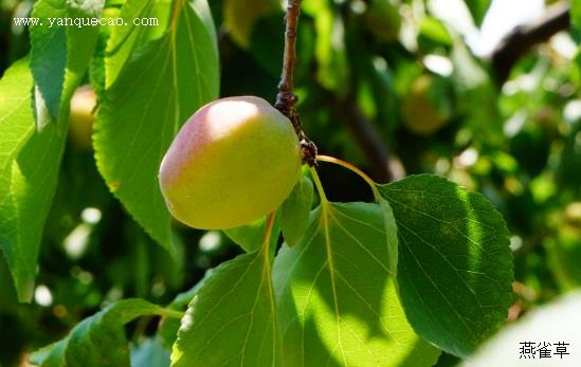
Measured across, the unripe apricot at (230, 164) comes to 4.2 centimetres.
Measured from the camera, the green leaf at (450, 261) is 42.0 centimetres away.
Relative to the camera, the unripe apricot at (230, 164) sits at a depth of 39.7 centimetres.
